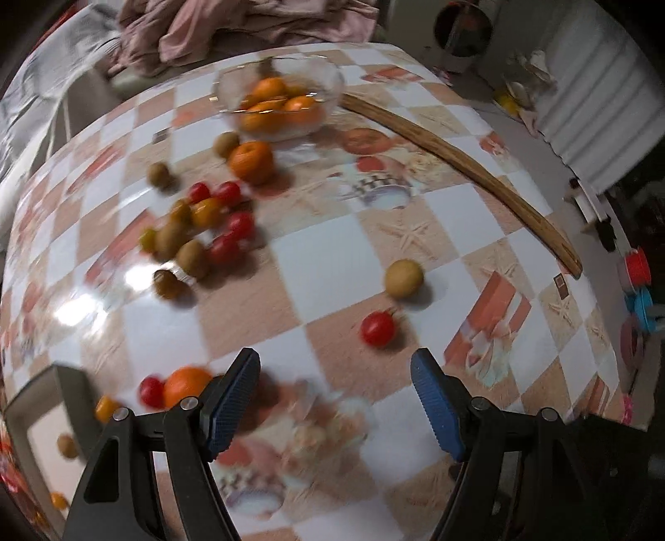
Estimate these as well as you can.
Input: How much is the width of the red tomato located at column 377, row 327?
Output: 2.1 centimeters
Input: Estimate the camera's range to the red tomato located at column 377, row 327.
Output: 14.4 centimeters
